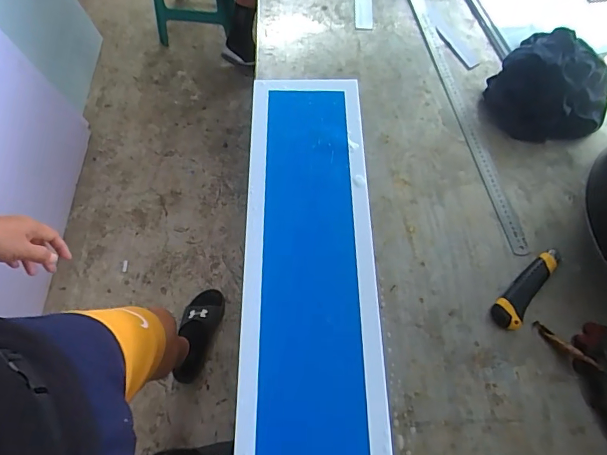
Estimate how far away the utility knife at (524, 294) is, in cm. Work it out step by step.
Edge pixels: (550, 249), (501, 328)
True size parallel to the image plane ≈ 13.8 cm
Apparent size = √((550 - 501)² + (328 - 249)²) = 93 px
Focal length ≈ 430 px
Depth = focal length × true size / apparent size = 430 × 13.8 / 93 = 63.8 cm
